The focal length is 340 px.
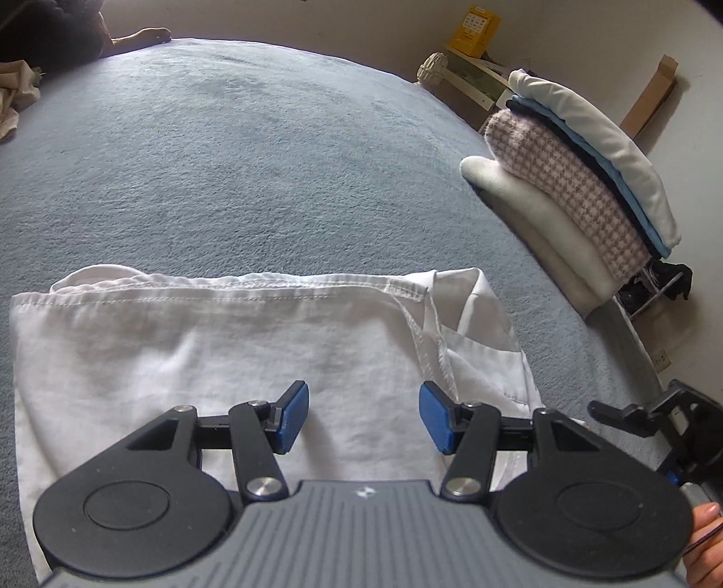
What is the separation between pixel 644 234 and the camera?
0.911 feet

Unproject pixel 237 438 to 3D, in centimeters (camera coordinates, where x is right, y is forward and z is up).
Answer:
(-3.4, 7.8, -3.4)

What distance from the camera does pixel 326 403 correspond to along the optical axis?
16.4 cm

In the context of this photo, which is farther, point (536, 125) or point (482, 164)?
point (482, 164)

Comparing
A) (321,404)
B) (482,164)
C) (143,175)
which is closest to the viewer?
(321,404)

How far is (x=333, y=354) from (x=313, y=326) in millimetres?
19

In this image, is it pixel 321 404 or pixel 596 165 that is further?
pixel 596 165

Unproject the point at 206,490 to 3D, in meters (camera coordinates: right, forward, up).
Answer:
(-0.032, 0.054, -0.037)

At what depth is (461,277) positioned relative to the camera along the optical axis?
0.858ft

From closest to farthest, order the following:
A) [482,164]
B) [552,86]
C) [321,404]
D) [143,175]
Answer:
[321,404], [143,175], [552,86], [482,164]

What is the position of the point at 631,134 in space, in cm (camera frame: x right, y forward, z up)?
(113.6, 96.8, 74.0)

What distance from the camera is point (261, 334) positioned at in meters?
0.166

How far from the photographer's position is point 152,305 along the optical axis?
0.139 metres

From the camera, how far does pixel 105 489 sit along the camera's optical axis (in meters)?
0.046

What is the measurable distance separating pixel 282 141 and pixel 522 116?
302mm

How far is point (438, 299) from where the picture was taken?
24.4 centimetres

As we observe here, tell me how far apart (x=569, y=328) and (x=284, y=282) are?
0.326 m

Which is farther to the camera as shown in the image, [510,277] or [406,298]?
[510,277]

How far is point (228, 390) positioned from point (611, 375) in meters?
0.428

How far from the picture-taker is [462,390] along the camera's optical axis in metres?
0.186

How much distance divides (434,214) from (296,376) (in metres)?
0.255

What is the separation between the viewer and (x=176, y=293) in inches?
5.81

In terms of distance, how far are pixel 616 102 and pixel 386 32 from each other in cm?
110.2
